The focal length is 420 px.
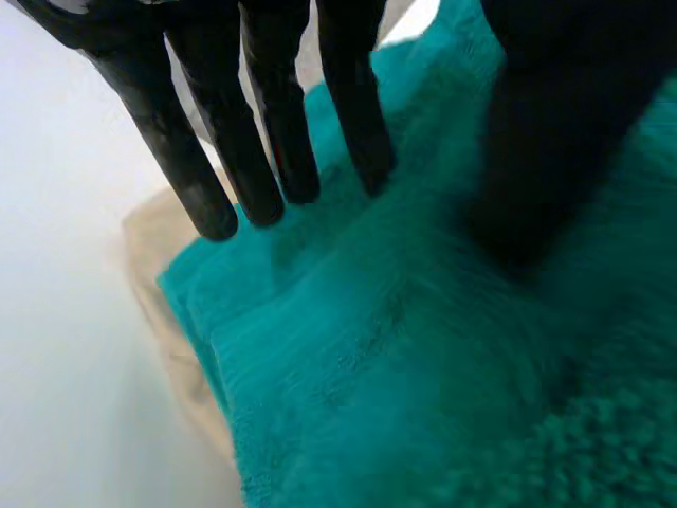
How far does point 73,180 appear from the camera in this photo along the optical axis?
32.8cm

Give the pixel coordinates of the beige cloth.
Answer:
(147, 240)

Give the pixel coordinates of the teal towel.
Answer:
[424,350]

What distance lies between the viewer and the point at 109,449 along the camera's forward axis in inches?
8.92

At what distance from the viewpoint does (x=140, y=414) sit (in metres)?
0.24

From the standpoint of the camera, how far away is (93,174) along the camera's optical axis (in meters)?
0.35

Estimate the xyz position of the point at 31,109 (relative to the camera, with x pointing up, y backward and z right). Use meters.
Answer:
(0.128, -0.355, -0.266)

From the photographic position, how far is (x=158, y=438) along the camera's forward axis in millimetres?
243

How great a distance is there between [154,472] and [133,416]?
0.110ft

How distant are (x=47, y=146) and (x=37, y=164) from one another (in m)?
0.03

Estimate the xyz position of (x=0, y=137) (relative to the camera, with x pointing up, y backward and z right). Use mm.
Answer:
(93, -318, -261)

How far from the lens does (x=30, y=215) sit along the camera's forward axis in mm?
286

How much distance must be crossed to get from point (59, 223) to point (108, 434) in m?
0.16

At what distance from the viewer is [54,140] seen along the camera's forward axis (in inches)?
13.69

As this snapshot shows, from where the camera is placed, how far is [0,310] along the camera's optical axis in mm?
239

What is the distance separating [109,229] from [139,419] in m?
0.15
